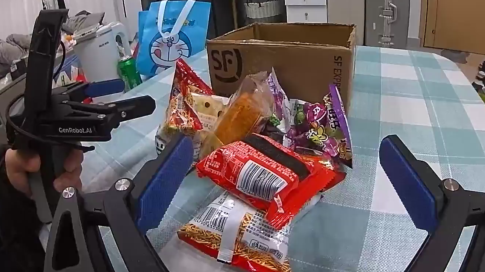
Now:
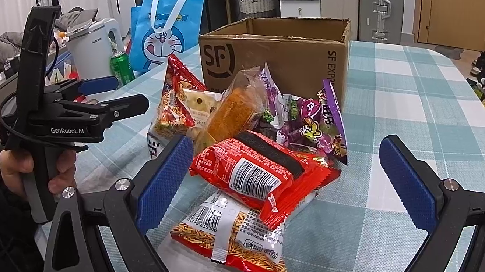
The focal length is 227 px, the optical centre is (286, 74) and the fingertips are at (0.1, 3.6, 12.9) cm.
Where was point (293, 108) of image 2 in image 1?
[299, 112]
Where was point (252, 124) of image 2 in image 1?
[259, 127]
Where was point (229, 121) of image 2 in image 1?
[236, 124]
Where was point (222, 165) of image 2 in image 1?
[230, 167]
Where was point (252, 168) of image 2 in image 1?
[259, 170]
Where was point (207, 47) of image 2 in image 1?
[215, 52]
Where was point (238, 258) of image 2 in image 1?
[243, 258]
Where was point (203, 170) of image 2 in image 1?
[211, 171]
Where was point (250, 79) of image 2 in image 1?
[258, 83]
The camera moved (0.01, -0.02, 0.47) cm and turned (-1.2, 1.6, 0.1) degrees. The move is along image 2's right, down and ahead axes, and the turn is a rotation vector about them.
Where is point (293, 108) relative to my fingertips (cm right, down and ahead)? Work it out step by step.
Same point in image 1: (299, 112)
Lens distortion: small
Without the rotation = (299, 112) rotated by (1.2, -1.6, -0.1) degrees = (293, 107)
Disparity in y = 107 − 108 = -1 px, too small to triangulate
Depth ≈ 27.1 cm
Right of the camera = (x − centre x) × depth ÷ focal length = (293 − 286) × 27.1 ÷ 227 = 0.8 cm
Down from the camera = (y − centre y) × depth ÷ focal length = (108 − 74) × 27.1 ÷ 227 = 4.1 cm
Offset = (right, down, depth) − fingertips = (0.8, 4.1, 27.1) − (0.1, 3.6, 12.9) = (0.7, 0.5, 14.2) cm
Between the fingers? no
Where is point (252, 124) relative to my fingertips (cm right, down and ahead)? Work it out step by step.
Same point in image 1: (259, 127)
Lens distortion: small
Without the rotation = (259, 127) rotated by (1.2, -1.6, -0.1) degrees = (253, 122)
Disparity in y = 122 − 124 = -2 px, too small to triangulate
Depth ≈ 21.7 cm
Right of the camera = (x − centre x) × depth ÷ focal length = (252 − 286) × 21.7 ÷ 227 = -3.3 cm
Down from the camera = (y − centre y) × depth ÷ focal length = (124 − 74) × 21.7 ÷ 227 = 4.8 cm
Offset = (right, down, depth) − fingertips = (-3.3, 4.8, 21.7) − (0.1, 3.6, 12.9) = (-3.4, 1.2, 8.8) cm
Between the fingers? no
